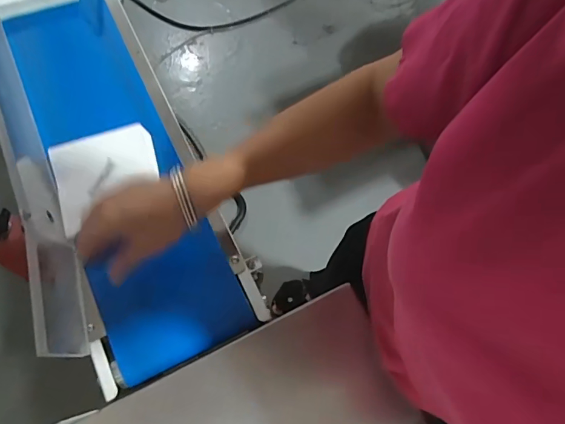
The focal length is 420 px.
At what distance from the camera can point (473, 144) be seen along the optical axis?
0.226 metres

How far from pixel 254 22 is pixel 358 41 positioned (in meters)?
0.440

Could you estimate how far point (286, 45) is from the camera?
1678 mm

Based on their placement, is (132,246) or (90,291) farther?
(90,291)

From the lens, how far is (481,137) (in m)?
0.222

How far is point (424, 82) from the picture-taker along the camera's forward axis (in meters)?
0.285

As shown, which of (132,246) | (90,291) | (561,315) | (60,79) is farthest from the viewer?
(60,79)

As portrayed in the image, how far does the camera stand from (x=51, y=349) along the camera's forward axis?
0.365 m

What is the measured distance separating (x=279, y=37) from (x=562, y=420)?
5.549 feet

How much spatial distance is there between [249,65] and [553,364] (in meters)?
1.636

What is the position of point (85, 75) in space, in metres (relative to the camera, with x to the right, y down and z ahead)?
(-0.287, -0.199, 0.591)

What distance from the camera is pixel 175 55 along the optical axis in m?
1.575

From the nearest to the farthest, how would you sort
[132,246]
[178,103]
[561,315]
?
[561,315] < [132,246] < [178,103]

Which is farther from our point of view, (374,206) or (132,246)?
(374,206)

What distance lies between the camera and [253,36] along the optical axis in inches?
65.57

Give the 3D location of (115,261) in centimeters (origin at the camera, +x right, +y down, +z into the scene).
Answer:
(-16.4, 4.9, 39.9)

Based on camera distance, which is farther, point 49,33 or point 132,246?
point 49,33

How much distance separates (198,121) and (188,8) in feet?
1.688

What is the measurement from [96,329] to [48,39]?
427 mm

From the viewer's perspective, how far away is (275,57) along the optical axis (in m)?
1.683

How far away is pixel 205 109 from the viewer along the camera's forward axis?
1.501 m

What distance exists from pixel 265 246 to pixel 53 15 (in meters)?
0.901

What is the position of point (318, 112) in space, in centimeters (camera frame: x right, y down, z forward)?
(3.3, -9.4, 39.4)
